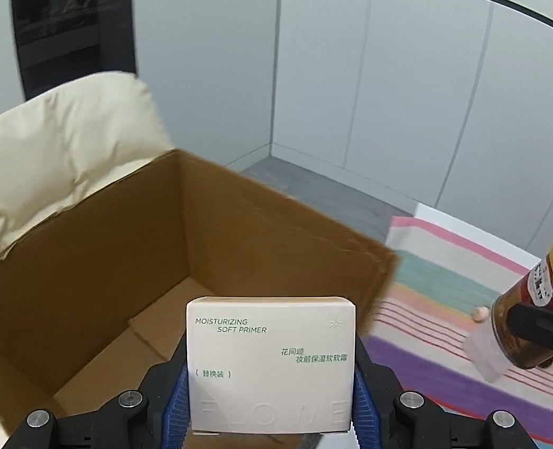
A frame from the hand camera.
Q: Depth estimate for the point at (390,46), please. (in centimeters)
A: 108.3 centimeters
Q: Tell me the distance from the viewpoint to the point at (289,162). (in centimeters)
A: 169.0 centimeters
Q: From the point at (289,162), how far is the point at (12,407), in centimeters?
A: 163.0 centimeters
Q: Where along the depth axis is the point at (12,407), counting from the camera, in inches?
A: 5.8 inches
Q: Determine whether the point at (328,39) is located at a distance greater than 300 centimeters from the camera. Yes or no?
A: no
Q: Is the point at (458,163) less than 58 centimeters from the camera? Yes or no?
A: no
